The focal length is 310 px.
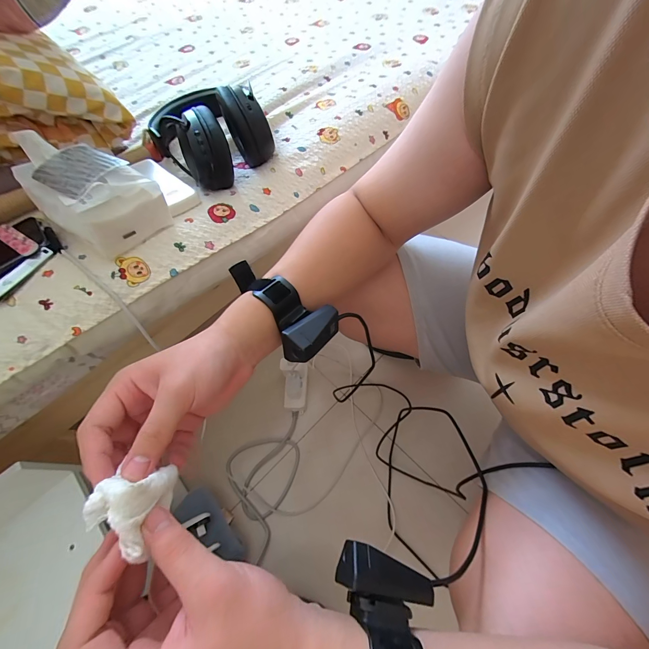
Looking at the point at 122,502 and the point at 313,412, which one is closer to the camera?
the point at 122,502

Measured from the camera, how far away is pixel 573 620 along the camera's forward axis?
0.25 metres

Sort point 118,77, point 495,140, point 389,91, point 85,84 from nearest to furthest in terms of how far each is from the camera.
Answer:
point 495,140, point 85,84, point 389,91, point 118,77

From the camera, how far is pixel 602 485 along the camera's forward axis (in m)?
0.23

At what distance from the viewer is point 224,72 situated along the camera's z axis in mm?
634

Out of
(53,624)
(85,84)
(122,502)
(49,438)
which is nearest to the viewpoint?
(122,502)

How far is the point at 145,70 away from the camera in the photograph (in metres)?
0.65

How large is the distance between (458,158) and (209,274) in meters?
0.31

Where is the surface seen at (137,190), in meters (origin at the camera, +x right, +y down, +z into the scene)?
(-0.211, -0.151, 0.349)

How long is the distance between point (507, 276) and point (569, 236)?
6.2 centimetres

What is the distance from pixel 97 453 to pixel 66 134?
1.557ft

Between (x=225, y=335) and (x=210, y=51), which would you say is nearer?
(x=225, y=335)

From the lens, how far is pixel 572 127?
6.92 inches

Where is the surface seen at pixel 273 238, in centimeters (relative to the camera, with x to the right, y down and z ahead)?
(-7.6, -12.7, 45.7)

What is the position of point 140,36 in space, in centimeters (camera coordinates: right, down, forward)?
(-42.7, -66.7, 71.5)

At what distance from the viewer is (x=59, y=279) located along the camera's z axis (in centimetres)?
34.5

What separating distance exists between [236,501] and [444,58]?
1.04 meters

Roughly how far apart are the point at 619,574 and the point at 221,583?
34.7 centimetres

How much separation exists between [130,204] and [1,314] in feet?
0.57

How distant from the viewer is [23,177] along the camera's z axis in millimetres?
365

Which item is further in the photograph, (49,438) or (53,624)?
(49,438)

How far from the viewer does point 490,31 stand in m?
0.20

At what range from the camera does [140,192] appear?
0.35m
